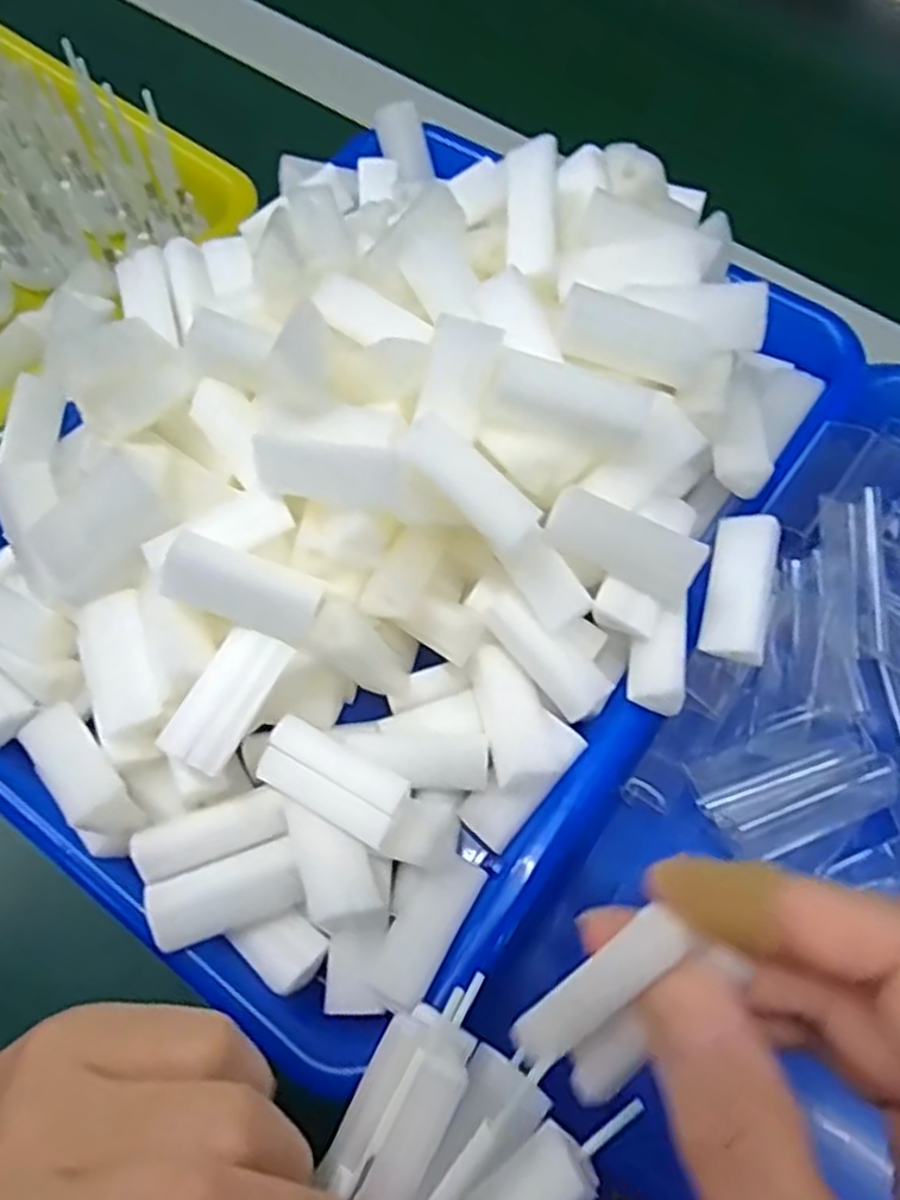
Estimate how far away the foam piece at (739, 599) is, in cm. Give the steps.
Edges: (753, 515), (728, 660)
Actual size ≈ 4.7 cm
Apparent size = √((753 - 728)² + (660 - 515)²) = 147 px
Focal length ≈ 790 px
Depth = focal length · actual size / apparent size = 790 · 4.7 / 147 = 25.3 cm
